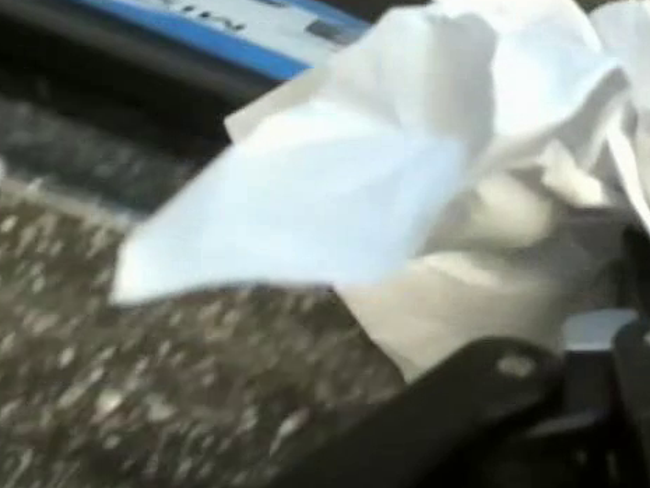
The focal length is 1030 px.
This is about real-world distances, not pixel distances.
| the spot at pixel [368, 62]–the spot at pixel [130, 371] distance | 7.3cm |
| lens-to-spot at pixel [101, 316] distance | 18.8cm |
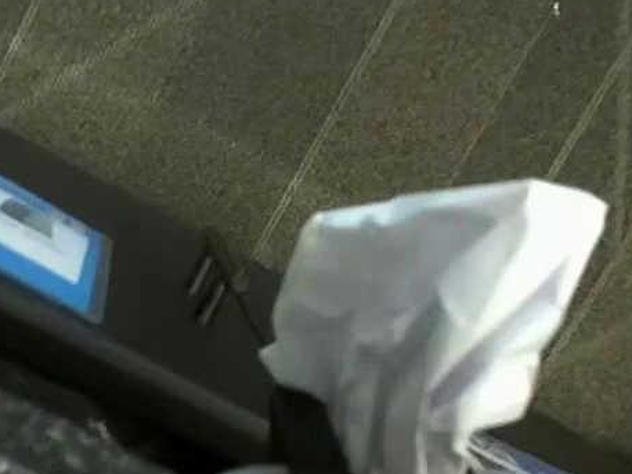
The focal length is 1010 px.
| the crumpled white tissue seen at [439, 308]–the spot at pixel [289, 20] distance | 89.6cm |
| lens-to-spot at pixel [628, 180] distance | 110.4cm |
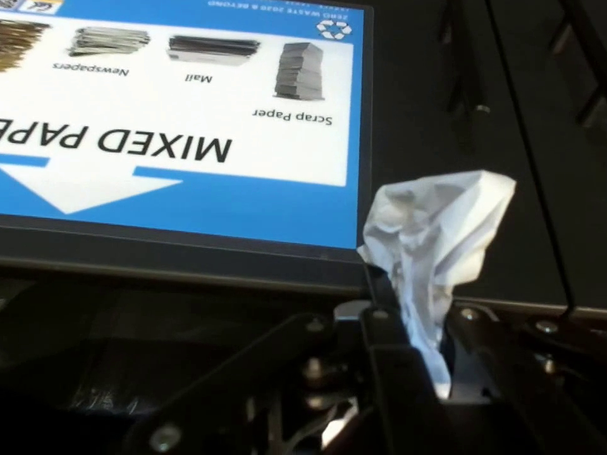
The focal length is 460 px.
| the crumpled white tissue seen at [439, 228]–the spot at pixel [77, 28] distance | 28.1cm |
| lens-to-spot at pixel [99, 207] distance | 22.5cm |
